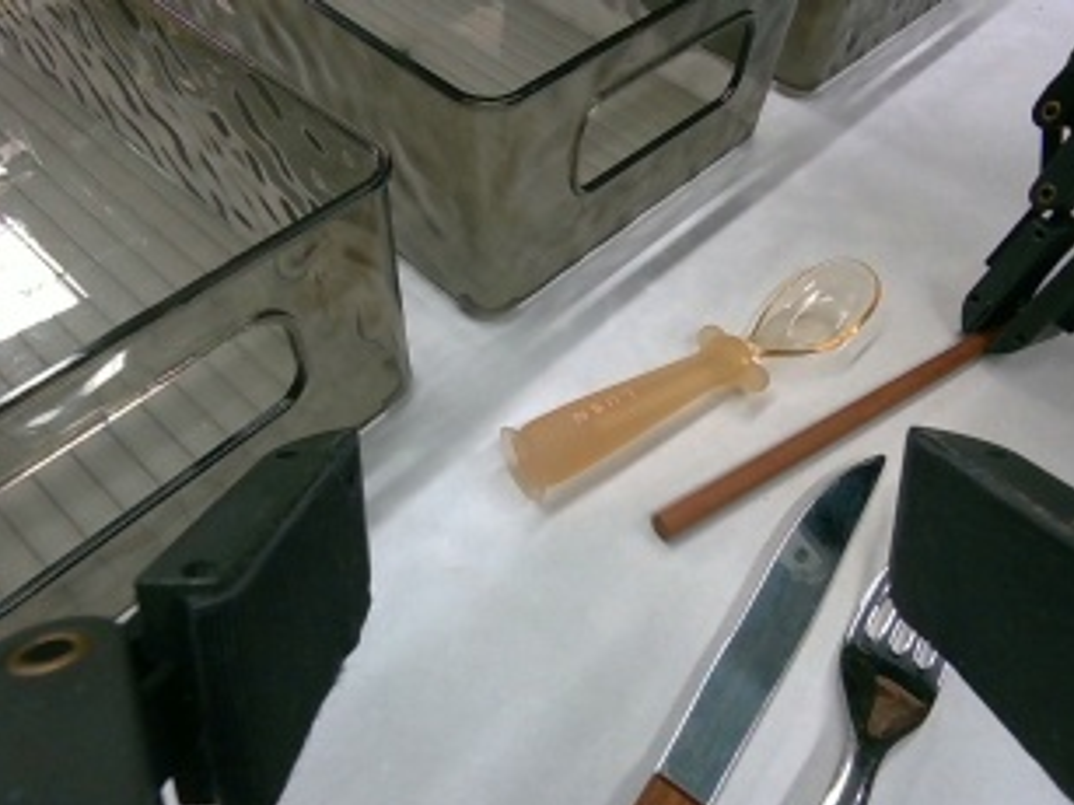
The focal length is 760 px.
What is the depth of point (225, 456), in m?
0.168
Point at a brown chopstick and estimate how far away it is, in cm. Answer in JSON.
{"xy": [701, 502], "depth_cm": 20.3}
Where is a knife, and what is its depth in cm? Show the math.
Location: (746, 670)
Opposite edges: (731, 637), (786, 668)
Size in pixels = √((786 − 731)² + (668 − 637)²) = 63 px
Real size ≈ 1.5 cm
Distance from the camera = focal length × real size ÷ size in pixels = 760 × 1.5 ÷ 63 = 18.1 cm
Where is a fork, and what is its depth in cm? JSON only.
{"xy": [893, 666], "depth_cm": 18.3}
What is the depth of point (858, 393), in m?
0.232
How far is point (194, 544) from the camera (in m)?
0.070
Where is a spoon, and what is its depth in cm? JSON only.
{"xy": [823, 299], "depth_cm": 24.9}
